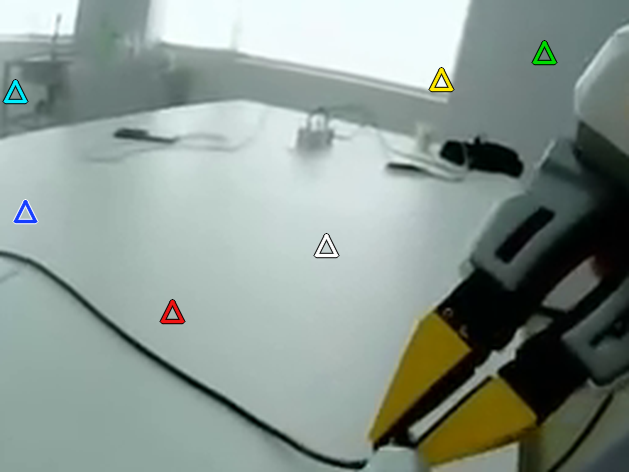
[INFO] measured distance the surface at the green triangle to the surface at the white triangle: 1.9 m.
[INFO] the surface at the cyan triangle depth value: 3.0 m.
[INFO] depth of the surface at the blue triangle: 0.7 m.
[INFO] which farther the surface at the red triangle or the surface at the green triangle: The surface at the green triangle.
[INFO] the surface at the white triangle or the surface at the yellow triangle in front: The surface at the white triangle.
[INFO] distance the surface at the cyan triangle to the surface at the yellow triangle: 2.7 m.
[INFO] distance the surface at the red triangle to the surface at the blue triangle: 0.4 m.
